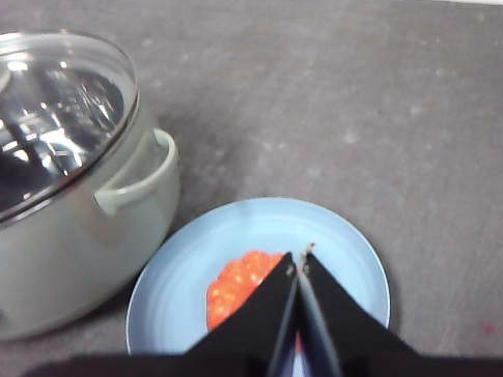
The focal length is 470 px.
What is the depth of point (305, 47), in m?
0.656
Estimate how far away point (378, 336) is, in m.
0.086
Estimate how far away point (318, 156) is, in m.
0.501
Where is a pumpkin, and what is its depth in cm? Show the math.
Location: (236, 290)
Endpoints: (206, 316), (263, 251)
Span in the image = √((263 − 206)² + (316 − 251)²) = 86 px
True span ≈ 6.1 cm
Depth = focal length × true span / span in the image = 470 × 6.1 / 86 = 33.3 cm
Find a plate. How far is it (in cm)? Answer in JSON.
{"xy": [342, 259], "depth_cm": 40.1}
